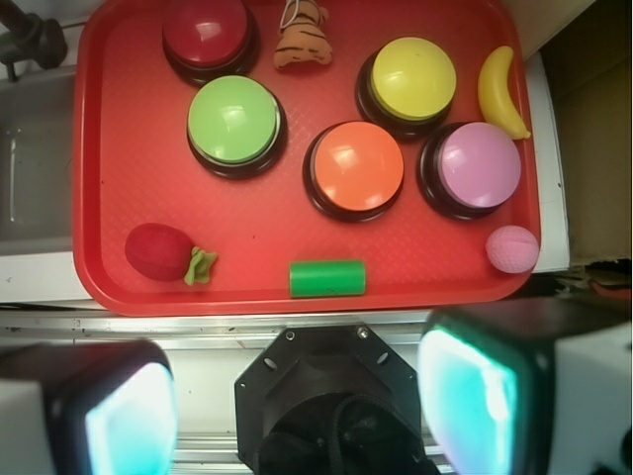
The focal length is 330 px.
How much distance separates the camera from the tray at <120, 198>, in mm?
283
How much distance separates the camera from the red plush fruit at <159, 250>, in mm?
246
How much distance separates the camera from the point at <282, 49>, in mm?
269
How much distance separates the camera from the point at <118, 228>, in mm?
282
